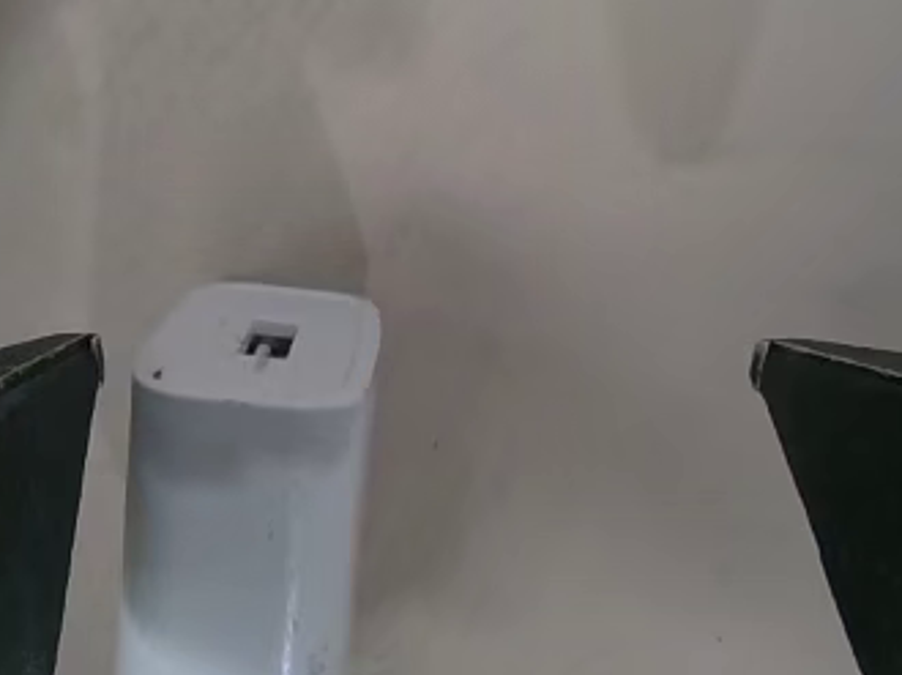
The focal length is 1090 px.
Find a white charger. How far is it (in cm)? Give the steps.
Pixel: (255, 373)
Edges: (125, 531), (357, 547)
Size in pixels = √((357 - 125)² + (547 - 531)²) = 233 px
Real size ≈ 2.2 cm
Depth = focal length · real size / size in pixels = 1090 · 2.2 / 233 = 10.3 cm
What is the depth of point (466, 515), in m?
0.135
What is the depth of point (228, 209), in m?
0.130
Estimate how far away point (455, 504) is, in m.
0.134
